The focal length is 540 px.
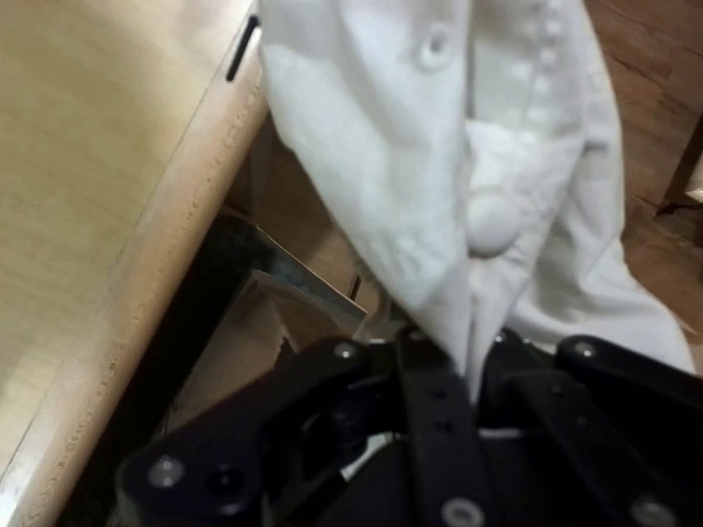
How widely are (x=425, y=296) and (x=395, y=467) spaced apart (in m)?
0.042

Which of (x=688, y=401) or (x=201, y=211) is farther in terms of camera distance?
(x=201, y=211)

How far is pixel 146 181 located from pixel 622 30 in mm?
1681

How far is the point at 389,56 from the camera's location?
0.384ft

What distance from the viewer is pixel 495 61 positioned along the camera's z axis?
12.4 centimetres

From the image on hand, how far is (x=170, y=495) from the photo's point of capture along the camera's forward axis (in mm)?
80

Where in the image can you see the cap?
(389, 169)

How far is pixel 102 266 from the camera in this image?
227mm

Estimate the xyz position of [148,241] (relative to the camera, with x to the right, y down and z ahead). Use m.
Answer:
(-0.088, -0.009, 0.231)

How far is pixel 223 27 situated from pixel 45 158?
9.6 cm

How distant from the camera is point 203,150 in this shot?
23.5 centimetres

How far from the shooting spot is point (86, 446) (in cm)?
23.1

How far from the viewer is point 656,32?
155.7cm

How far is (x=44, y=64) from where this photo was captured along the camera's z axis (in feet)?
0.735

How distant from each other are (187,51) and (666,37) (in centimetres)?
173.1

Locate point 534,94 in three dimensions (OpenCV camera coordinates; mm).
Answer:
(42, -39, 125)

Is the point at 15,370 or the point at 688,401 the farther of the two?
the point at 15,370

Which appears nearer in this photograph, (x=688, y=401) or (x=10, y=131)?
(x=688, y=401)

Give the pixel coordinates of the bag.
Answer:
(242, 337)
